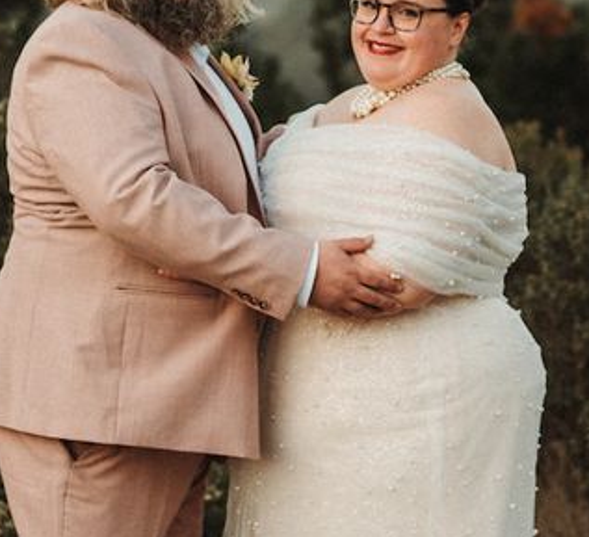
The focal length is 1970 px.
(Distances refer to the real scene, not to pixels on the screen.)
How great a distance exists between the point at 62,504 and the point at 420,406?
76 cm

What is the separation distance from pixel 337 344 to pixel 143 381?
1.33 ft

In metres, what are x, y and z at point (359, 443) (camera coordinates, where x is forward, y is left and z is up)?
(4.00, -0.13, -0.36)

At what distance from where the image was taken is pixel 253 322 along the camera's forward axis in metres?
4.06

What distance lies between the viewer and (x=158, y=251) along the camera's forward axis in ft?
12.6

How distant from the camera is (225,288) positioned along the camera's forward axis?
153 inches

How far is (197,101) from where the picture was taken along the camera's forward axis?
411 centimetres

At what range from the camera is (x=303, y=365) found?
4054 mm

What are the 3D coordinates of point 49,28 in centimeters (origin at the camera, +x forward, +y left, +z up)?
(399, 49, 48)

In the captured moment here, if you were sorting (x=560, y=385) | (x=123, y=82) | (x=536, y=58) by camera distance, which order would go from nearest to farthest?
(x=123, y=82) → (x=560, y=385) → (x=536, y=58)

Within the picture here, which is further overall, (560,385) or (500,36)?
(500,36)

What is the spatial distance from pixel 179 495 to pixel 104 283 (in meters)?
0.52

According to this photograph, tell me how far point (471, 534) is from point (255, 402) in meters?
0.52

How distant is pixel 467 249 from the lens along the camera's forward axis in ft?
13.1

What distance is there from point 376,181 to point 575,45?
1174 cm

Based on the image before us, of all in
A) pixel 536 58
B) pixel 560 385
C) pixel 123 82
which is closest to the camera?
pixel 123 82

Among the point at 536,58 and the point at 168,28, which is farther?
the point at 536,58

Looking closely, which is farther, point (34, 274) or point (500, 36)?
point (500, 36)

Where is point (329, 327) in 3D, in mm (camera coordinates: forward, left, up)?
(4032, -72, -122)

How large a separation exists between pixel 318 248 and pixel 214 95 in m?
0.48

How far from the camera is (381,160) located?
399 centimetres

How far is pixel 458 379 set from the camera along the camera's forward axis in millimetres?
3972

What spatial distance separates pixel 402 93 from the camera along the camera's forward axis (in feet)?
13.5
